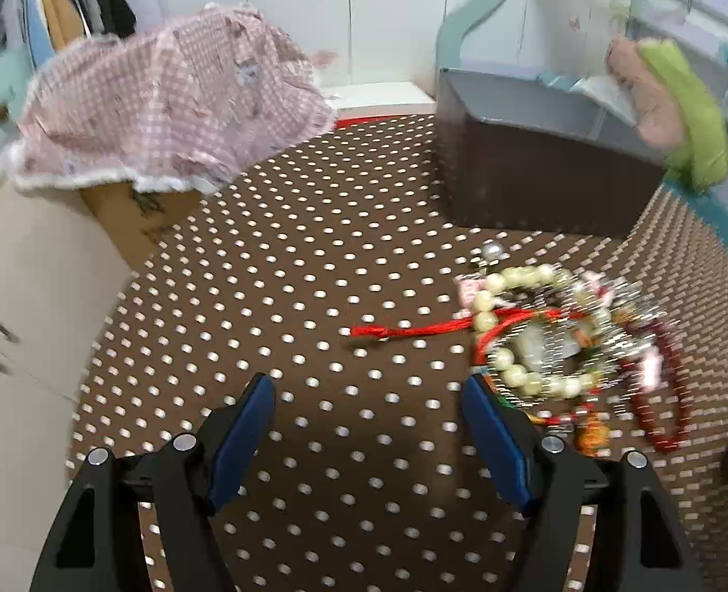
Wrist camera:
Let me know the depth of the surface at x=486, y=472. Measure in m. roughly 0.105 m
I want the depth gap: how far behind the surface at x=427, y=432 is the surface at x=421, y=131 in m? roughly 0.138 m
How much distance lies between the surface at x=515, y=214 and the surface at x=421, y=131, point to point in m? roughly 0.132 m
